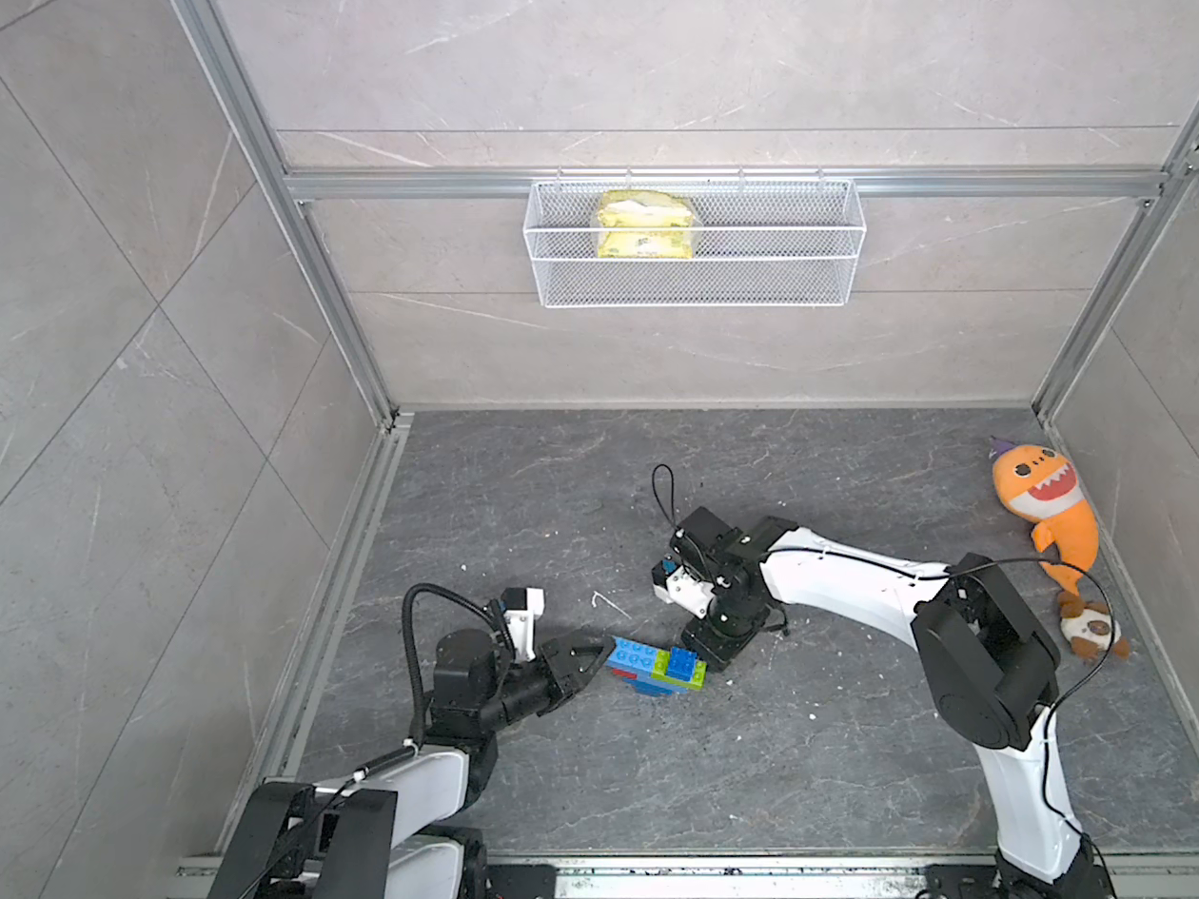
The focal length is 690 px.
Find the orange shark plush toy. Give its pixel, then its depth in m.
(1041, 487), 1.019 m
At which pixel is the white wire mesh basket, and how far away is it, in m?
(588, 244), 0.907 m
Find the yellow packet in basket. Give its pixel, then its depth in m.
(618, 208), 0.880 m
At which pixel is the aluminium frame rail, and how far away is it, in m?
(292, 175), 0.930 m
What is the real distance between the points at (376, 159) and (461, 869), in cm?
85.8
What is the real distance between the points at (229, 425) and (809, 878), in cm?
88.0
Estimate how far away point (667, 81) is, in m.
0.849
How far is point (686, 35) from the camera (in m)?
0.809
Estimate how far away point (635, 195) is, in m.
0.910
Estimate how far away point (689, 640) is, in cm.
82.9
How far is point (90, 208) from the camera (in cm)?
65.5
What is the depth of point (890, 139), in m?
0.907
